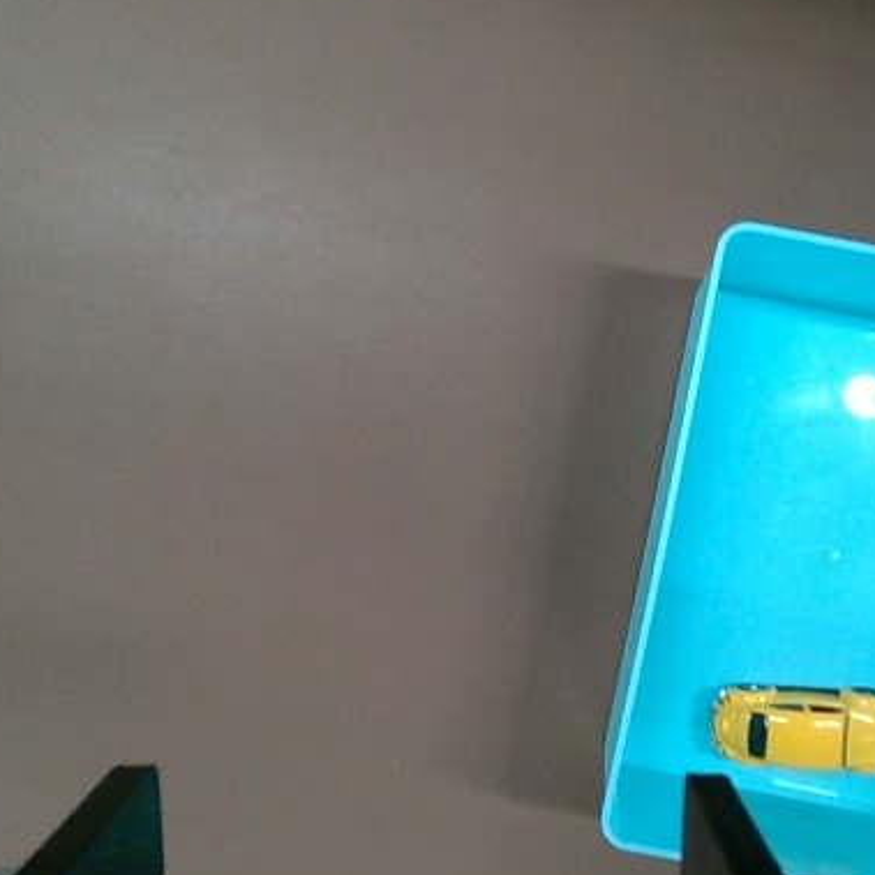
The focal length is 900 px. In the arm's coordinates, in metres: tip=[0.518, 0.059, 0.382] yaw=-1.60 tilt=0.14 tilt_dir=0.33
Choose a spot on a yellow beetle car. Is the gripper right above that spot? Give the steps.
Yellow beetle car: at (772, 728)
Going straight down, the gripper lands at: (496, 573)
Error right in the picture ≈ 0.158 m
Error up in the picture ≈ -0.087 m
Picture right, in the arm's axes = (cos(yaw), sin(yaw)) = (cos(-1.60), sin(-1.60)) = (-0.029, -1.000)
Picture up, in the arm's axes = (-sin(yaw), cos(yaw)) = (1.000, -0.029)
Move = error right · picture right + error up · picture up = 0.158 · (-0.029, -1.000) + (-0.087) · (1.000, -0.029) = (-0.092, -0.155) m
Goal = tip + move = (0.518, 0.059) + (-0.092, -0.155) = (0.426, -0.096) m
Length of the move = √((-0.092)² + (-0.155)²) = 0.180 m
Lined up (within 0.02 m)? 0.180 ≥ 0.02, so no
